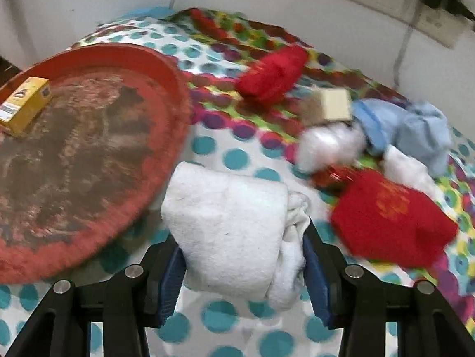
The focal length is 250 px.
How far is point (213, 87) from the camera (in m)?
0.303
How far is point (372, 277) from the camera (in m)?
0.069
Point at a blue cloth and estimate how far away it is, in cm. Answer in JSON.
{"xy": [417, 128], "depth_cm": 20.6}
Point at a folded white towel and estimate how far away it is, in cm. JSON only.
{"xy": [227, 224], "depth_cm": 9.2}
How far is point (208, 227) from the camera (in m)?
0.091
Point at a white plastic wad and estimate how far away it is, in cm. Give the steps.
Position in the image: (326, 140)
Opposite edges: (325, 125), (333, 165)
Size in pixels = sqrt((333 - 325)^2 + (165 - 125)^2) = 41 px
Actual size: about 3.6 cm
Distance from the camera = focal length * actual size / size in pixels = 250 * 3.6 / 41 = 22.0 cm
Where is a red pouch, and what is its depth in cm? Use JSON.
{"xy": [392, 224], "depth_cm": 15.2}
